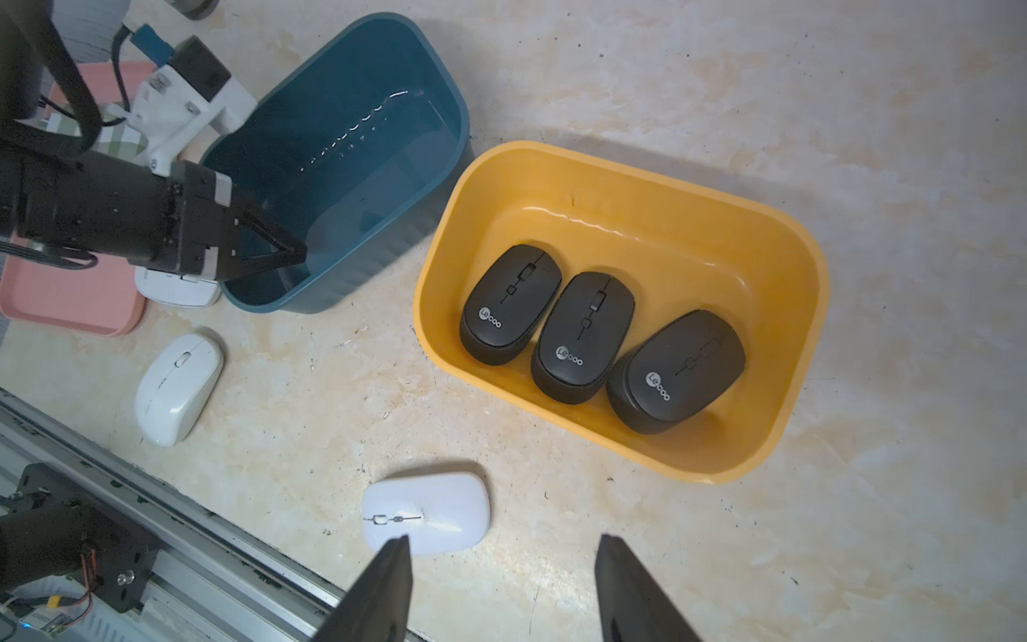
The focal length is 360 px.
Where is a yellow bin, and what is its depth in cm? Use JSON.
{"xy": [700, 248], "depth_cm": 27.1}
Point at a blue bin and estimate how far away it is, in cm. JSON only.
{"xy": [351, 154], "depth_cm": 35.4}
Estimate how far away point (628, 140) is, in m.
0.301
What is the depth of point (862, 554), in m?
0.237
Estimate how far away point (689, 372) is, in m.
0.244
